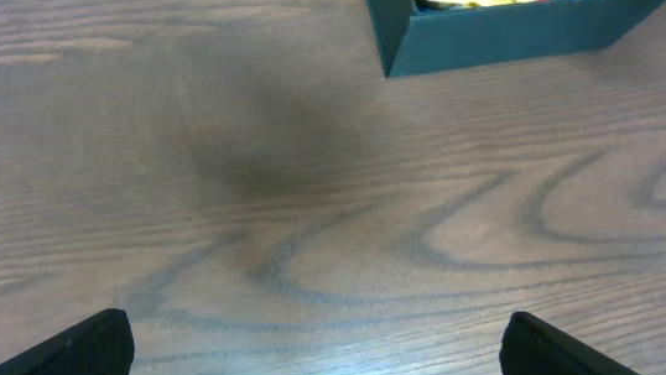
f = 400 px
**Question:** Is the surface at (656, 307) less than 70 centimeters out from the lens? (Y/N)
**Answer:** Y

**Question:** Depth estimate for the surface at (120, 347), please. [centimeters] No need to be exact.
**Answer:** 9 centimeters

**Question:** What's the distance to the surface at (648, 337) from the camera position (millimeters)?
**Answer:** 301 millimeters

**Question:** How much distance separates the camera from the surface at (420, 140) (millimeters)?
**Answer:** 329 millimeters

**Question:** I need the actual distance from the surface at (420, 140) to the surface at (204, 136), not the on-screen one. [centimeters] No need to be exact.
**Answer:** 17 centimeters

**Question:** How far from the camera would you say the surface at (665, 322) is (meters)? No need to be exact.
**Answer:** 0.30 meters

